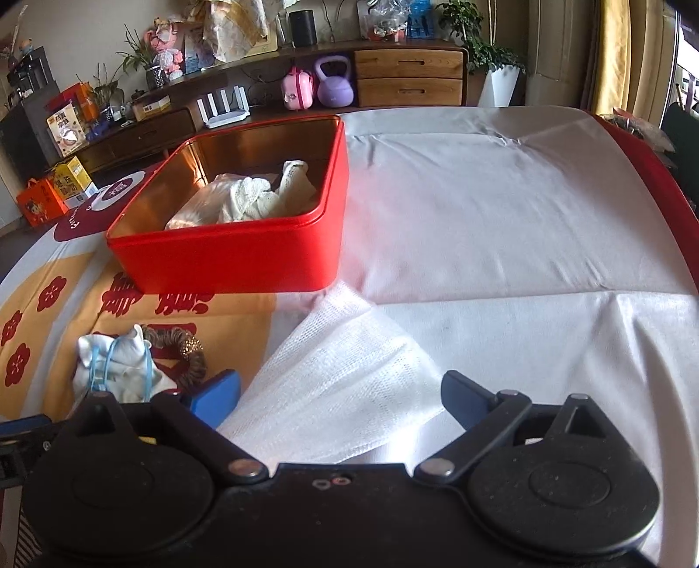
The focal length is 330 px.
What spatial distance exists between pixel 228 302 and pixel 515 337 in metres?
0.197

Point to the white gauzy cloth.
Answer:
(345, 393)

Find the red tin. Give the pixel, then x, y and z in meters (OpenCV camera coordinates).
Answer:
[228, 258], at (-0.075, -0.026, 0.204)

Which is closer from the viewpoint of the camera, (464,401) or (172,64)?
(464,401)

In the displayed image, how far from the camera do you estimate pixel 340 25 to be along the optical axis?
4.175 feet

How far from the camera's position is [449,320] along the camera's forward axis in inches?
7.58

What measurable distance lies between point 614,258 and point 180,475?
32.7 cm

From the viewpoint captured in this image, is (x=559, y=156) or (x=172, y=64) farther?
(x=172, y=64)

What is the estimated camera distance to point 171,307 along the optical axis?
0.758 ft

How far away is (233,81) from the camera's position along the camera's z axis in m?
1.382

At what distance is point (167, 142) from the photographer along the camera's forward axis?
1.434 m

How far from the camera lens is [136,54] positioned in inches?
46.17

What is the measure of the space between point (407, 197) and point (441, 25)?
63.41 inches

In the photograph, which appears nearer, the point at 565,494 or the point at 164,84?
the point at 565,494

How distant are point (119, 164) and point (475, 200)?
2201 millimetres

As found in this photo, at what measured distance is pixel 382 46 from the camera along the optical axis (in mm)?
1113

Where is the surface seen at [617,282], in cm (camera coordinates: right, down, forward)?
(22.7, -1.3, 19.8)

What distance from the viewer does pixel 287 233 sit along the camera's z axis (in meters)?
0.186

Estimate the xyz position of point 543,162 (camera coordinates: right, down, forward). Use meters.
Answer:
(0.247, -0.167, 0.319)
